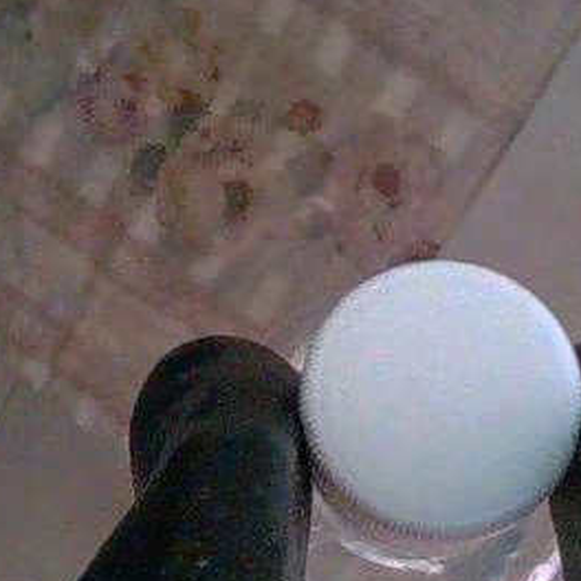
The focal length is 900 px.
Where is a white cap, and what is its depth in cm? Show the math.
Pixel: (443, 384)
Edge pixels: (442, 262), (442, 538)
Size in the image = 538 - 262 = 276 px
Real size ~ 2.7 cm
Depth = focal length * real size / size in the image = 900 * 2.7 / 276 = 8.8 cm
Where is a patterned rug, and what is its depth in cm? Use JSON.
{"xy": [258, 42], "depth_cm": 63.5}
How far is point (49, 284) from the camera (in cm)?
70.0
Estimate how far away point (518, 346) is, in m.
0.09
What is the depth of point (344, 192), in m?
0.65
